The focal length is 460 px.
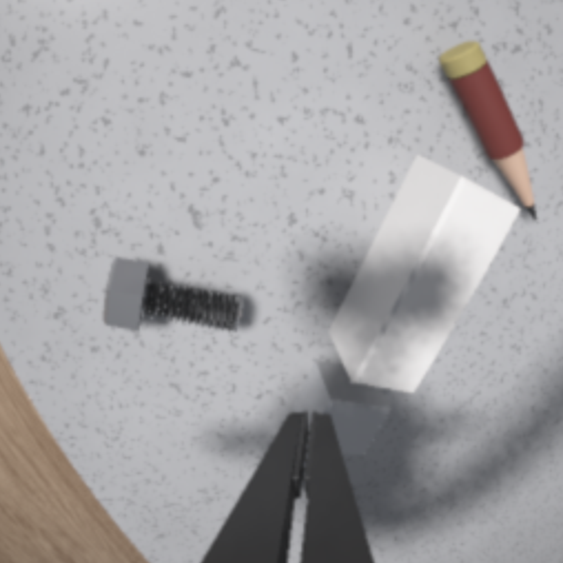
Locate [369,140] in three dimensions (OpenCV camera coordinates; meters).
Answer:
(0.033, -0.055, 0.168)

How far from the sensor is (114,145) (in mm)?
154

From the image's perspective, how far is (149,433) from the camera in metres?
0.215

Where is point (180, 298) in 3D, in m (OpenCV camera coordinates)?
(-0.038, 0.006, 0.168)

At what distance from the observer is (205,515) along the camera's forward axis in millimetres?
251

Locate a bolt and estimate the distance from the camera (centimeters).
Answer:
[165,300], 16.6 centimeters

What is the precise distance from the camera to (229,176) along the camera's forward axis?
16.6cm

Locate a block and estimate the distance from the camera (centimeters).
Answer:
(417, 275), 15.2 centimeters

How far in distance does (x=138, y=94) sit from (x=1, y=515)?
1.463m

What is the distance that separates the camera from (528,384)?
248 mm

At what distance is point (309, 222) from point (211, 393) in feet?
0.304

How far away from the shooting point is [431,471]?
268mm

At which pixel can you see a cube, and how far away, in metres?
[344,404], 0.185 metres

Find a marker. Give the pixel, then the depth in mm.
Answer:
(488, 114), 152 mm

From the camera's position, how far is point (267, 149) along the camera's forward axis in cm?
16.4

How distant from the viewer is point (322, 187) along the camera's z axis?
0.570ft
